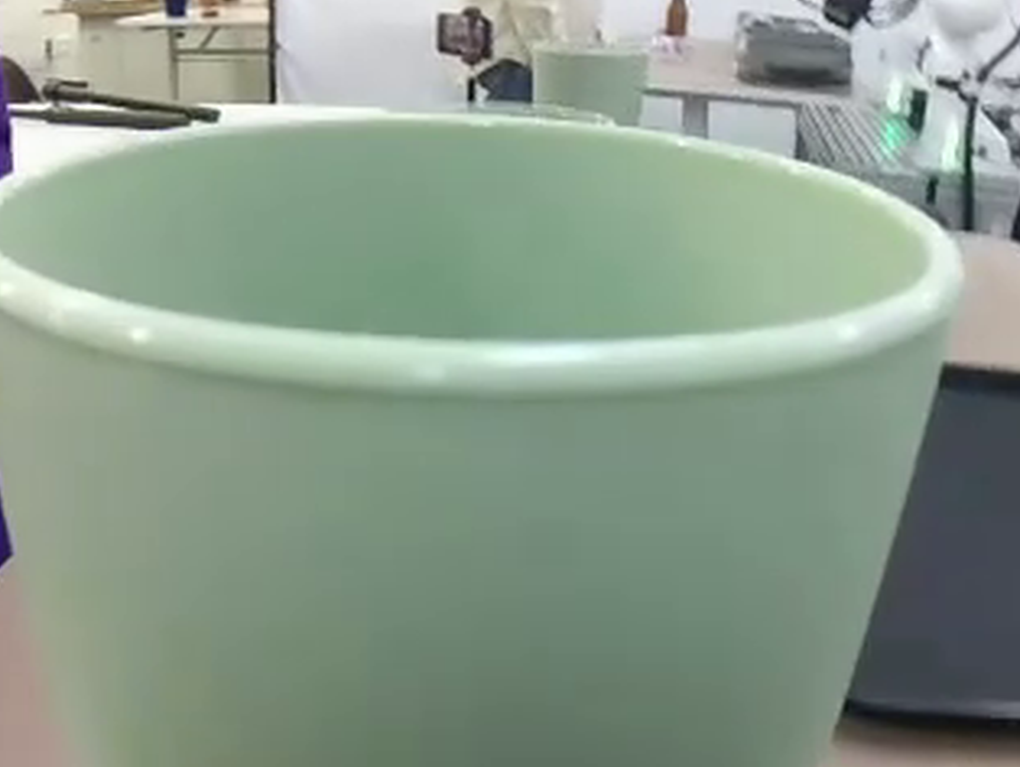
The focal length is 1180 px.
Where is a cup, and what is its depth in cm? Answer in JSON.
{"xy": [596, 79], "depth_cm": 81.6}
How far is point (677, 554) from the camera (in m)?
0.065
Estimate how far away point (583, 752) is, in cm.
7.1
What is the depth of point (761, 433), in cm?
6.4
